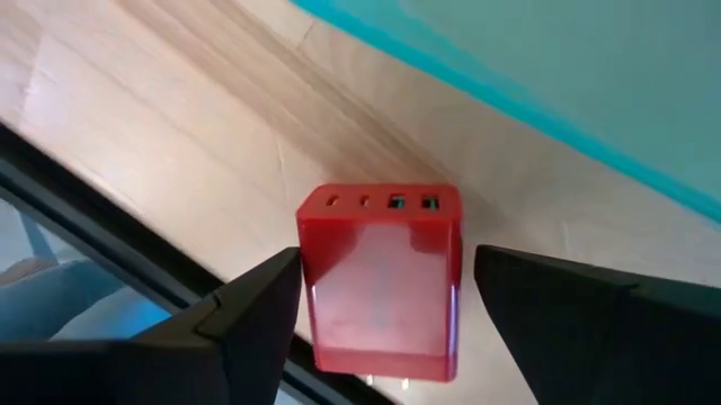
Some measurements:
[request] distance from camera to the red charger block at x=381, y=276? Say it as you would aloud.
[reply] Ten centimetres.
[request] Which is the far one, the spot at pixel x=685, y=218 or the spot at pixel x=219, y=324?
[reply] The spot at pixel x=685, y=218.
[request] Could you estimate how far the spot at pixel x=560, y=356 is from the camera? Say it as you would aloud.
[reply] Seven centimetres.
